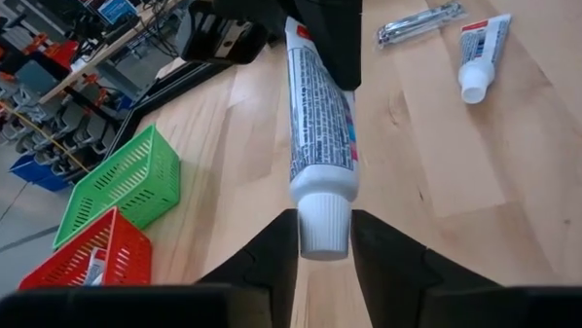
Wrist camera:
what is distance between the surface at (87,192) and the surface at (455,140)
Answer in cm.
In the real scene, the surface at (87,192) and the surface at (455,140) are separated by 45 cm, point to point.
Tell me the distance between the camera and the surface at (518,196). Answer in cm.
The distance between the lens and the surface at (518,196) is 18 cm.
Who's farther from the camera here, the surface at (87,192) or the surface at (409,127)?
Between the surface at (87,192) and the surface at (409,127), the more distant from the lens is the surface at (87,192).
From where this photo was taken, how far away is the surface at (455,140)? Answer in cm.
Seen from the camera, the surface at (455,140) lies at a depth of 22 cm.
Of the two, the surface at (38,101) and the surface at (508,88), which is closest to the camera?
Weighing the surface at (38,101) against the surface at (508,88) for camera distance, the nearer is the surface at (508,88).
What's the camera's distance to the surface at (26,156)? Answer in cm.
The z-distance from the camera to the surface at (26,156) is 313 cm.
